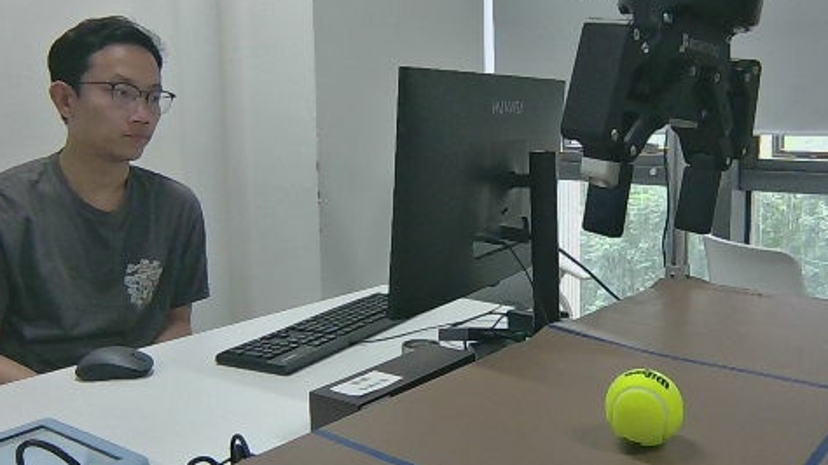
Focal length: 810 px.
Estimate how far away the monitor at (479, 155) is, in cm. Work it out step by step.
Actual size ≈ 31.5 cm
Opposite edges: (473, 293), (483, 75)
Size in the image = √((483 - 473)² + (293 - 75)²) = 218 px
Depth = focal length · actual size / size in the image = 810 · 31.5 / 218 = 117.0 cm
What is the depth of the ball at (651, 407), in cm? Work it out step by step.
Actual size ≈ 6.8 cm
Opposite edges: (605, 407), (683, 407)
Size in the image = 683 - 605 = 78 px
Depth = focal length · actual size / size in the image = 810 · 6.8 / 78 = 70.6 cm
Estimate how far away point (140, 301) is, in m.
1.547
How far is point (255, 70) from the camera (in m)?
2.318
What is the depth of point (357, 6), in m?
2.306
